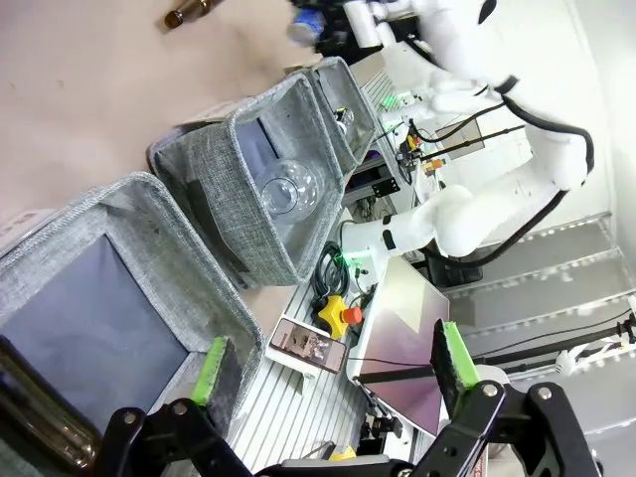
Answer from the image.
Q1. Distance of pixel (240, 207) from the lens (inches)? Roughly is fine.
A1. That's 14 in.

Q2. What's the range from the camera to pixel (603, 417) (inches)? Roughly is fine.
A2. Maybe 70 in.

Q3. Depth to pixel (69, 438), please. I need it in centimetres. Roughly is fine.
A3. About 19 cm.

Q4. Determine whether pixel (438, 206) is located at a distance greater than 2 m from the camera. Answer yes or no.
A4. No

